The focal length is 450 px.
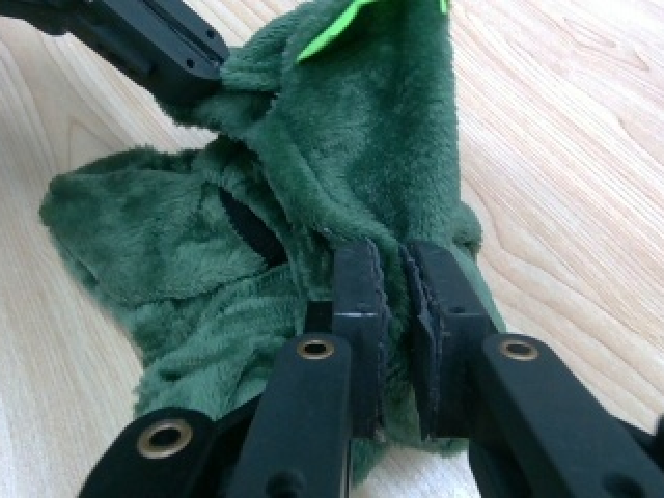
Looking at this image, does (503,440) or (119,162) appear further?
(119,162)

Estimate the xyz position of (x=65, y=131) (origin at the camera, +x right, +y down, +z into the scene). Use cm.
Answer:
(-12.8, -5.7, 22.2)

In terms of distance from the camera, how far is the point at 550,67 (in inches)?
9.83

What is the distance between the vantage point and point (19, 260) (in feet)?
0.600

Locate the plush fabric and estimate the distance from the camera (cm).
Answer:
(347, 135), 11.0 cm

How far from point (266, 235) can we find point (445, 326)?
0.097m

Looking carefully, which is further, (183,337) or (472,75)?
(472,75)

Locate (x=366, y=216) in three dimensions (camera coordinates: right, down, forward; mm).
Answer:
(8, -7, 101)

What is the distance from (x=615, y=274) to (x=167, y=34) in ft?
0.617

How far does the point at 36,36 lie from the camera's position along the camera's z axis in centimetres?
26.1

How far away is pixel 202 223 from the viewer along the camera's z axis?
6.54 inches

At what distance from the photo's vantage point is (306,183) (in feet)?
0.337

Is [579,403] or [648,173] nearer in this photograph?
[579,403]

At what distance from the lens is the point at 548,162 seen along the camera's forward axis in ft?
0.694

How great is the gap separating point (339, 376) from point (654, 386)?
15.2cm

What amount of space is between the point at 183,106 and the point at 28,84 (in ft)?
0.475

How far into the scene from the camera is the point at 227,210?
0.166 meters

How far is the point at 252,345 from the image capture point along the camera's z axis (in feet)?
0.396
